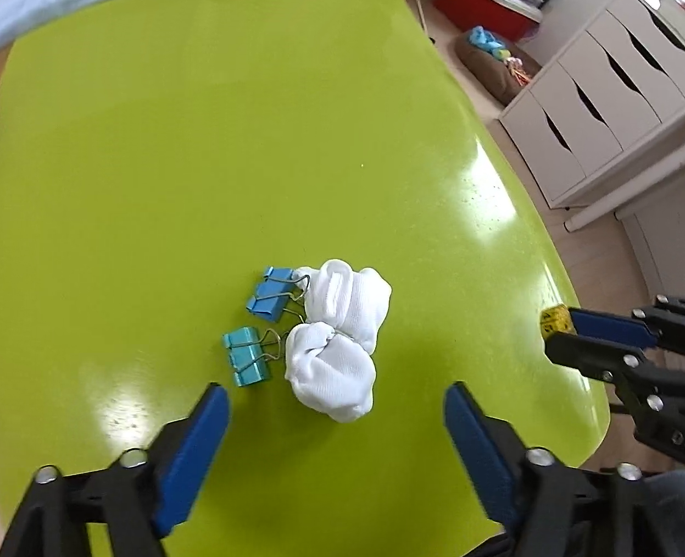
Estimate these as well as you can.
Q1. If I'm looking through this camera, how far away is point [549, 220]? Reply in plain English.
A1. Around 853mm.

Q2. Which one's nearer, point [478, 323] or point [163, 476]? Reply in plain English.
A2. Point [163, 476] is closest.

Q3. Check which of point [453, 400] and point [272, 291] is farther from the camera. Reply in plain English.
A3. It's point [272, 291].

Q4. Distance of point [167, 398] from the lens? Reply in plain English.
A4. Looks like 133mm.

